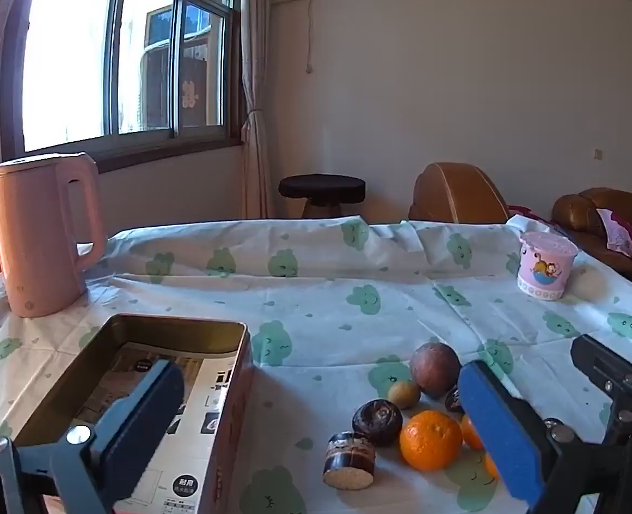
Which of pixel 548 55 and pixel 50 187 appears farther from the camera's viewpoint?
pixel 548 55

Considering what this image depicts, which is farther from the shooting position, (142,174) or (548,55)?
(548,55)

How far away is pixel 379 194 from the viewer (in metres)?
2.56

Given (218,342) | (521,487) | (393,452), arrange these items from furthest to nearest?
(218,342) → (393,452) → (521,487)

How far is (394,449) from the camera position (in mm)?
212

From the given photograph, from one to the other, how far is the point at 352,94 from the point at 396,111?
1.182 ft

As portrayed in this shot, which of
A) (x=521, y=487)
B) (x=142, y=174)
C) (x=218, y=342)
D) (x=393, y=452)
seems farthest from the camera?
(x=142, y=174)

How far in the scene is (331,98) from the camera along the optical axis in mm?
2372

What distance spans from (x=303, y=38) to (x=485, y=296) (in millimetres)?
2555

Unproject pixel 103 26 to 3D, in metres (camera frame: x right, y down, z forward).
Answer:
(-0.969, -1.059, 1.012)

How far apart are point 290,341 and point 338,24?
261.3cm

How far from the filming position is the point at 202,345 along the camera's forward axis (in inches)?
11.87

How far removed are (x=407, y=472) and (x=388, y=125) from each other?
2491mm

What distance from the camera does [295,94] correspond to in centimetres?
241.2

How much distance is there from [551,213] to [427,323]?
2.58 meters

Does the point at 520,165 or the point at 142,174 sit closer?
the point at 142,174

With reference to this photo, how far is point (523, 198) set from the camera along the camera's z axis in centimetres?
226.2

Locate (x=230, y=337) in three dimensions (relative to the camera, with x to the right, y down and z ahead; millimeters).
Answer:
(-79, 74, 296)

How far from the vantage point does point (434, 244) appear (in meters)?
0.51

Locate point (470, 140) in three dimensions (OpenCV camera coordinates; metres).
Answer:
(1.169, -0.894, 2.228)

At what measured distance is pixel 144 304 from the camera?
15.36 inches

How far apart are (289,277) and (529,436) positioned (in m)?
0.41

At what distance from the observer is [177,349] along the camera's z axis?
30.6 centimetres
